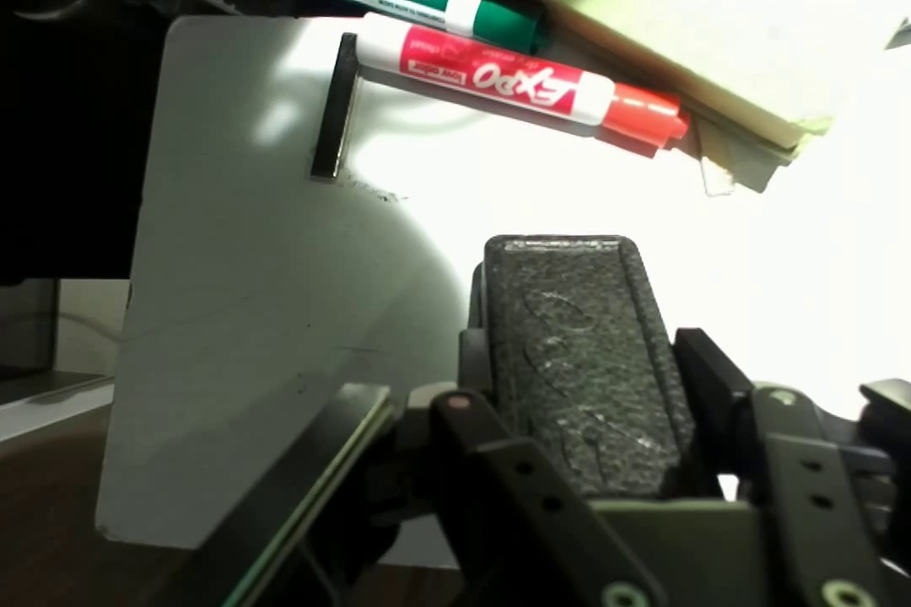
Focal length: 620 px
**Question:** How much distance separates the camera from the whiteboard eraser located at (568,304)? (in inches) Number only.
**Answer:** 6.6

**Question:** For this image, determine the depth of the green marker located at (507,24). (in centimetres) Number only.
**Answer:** 21.4

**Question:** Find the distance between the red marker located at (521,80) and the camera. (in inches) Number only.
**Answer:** 8.5

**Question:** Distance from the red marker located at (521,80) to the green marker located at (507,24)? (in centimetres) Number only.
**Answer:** 1.9

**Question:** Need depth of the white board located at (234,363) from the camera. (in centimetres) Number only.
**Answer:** 22.8

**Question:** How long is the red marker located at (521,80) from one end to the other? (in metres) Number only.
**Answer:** 0.120

